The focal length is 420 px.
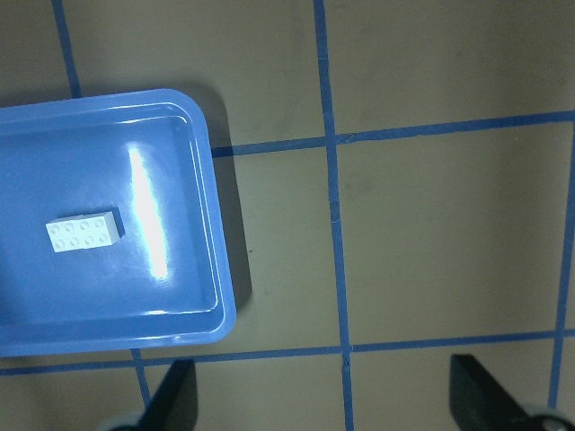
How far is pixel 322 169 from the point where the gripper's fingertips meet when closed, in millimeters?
282

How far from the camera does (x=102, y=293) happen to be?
472 mm

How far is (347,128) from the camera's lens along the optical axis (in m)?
0.408

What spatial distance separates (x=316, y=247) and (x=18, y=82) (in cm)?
34.1

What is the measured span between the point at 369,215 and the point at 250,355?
214mm

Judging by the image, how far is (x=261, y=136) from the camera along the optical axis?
0.414m

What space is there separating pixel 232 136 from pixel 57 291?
0.271m

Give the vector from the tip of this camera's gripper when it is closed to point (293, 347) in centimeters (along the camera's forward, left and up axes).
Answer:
(32.1, 0.7, -9.5)

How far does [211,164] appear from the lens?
1.288 ft

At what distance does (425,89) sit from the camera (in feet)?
1.294

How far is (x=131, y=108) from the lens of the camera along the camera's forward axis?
0.382m

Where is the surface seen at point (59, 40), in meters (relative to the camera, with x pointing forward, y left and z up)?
(0.397, 0.219, 0.167)

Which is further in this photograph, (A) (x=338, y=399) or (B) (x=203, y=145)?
(A) (x=338, y=399)

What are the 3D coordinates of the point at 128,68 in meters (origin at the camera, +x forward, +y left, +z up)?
(0.401, 0.154, 0.141)

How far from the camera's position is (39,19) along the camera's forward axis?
0.392 m

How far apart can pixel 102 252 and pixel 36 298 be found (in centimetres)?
10.4

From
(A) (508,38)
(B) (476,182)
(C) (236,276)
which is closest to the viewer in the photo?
(A) (508,38)

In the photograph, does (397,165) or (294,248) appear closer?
(397,165)

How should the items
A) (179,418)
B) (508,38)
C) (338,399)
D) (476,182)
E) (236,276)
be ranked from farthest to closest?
(338,399)
(236,276)
(476,182)
(508,38)
(179,418)

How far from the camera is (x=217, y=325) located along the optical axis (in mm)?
446

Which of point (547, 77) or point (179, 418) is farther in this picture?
point (547, 77)

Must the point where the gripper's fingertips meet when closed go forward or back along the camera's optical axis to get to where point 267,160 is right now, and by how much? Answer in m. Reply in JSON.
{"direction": "forward", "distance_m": 0.260}

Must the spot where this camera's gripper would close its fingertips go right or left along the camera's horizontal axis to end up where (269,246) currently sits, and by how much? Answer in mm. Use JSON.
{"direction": "left", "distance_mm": 33}

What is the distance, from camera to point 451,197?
1.390 ft

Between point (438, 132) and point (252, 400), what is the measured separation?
0.372 metres

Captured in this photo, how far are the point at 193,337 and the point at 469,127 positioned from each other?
35.4cm

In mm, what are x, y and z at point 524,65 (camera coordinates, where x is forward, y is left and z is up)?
(384, -217, 139)
